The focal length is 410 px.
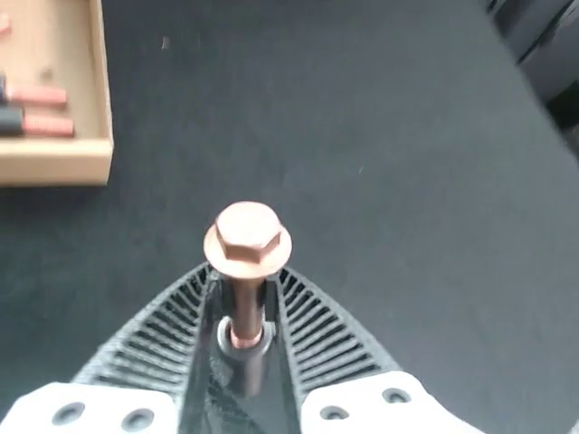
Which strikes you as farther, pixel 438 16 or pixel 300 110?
pixel 438 16

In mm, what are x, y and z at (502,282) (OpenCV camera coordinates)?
(181, 57, 351)

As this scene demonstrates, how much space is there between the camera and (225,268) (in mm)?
106

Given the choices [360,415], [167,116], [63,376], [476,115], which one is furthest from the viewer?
[476,115]

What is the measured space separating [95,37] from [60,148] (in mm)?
97

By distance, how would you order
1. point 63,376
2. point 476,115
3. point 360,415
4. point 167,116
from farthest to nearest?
point 476,115 > point 167,116 > point 63,376 > point 360,415

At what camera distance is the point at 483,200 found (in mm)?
387

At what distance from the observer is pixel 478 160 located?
0.410m

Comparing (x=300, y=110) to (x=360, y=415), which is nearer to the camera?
(x=360, y=415)

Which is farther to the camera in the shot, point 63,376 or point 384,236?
point 384,236

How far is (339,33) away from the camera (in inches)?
16.24

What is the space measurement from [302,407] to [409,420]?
0.063ft

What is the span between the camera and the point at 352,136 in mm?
357

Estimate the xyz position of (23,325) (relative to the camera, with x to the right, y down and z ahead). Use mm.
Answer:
(-137, 56, 209)

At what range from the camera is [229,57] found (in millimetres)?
341

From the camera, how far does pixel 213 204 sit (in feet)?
0.913

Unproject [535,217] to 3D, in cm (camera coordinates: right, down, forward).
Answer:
(24.2, 0.2, 40.6)

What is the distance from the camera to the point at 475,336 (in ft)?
1.037

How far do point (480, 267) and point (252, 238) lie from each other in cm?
30.2

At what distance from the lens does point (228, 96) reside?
0.323 m

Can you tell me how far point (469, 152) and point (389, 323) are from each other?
0.213 metres

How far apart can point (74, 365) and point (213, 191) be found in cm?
13.1

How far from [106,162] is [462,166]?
31.6 cm
